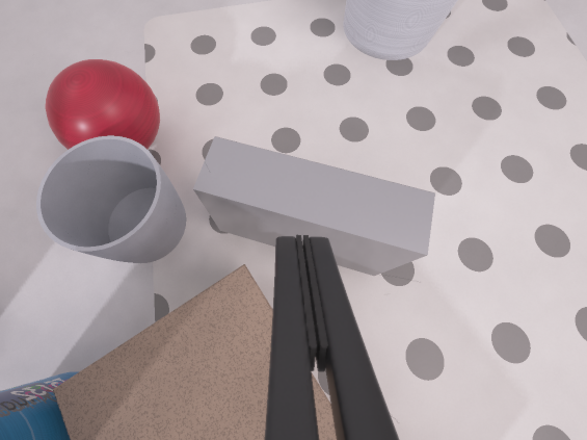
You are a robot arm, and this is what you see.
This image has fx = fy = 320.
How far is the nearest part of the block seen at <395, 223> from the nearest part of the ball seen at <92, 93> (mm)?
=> 60 millimetres
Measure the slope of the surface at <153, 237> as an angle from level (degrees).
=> 88 degrees
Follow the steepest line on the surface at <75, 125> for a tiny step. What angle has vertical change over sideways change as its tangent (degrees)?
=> 48 degrees
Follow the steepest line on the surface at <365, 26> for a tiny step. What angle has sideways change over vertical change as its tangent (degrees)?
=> 5 degrees
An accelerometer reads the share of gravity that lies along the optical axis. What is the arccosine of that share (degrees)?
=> 16 degrees
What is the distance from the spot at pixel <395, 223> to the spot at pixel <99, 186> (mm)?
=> 173 millimetres
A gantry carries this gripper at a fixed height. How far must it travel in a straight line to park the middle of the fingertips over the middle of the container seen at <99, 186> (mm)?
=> 103 millimetres
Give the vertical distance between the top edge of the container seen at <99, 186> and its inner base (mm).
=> 61 millimetres
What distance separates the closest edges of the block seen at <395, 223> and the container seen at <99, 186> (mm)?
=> 20 millimetres
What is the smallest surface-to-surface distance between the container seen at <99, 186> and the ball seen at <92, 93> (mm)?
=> 6 millimetres
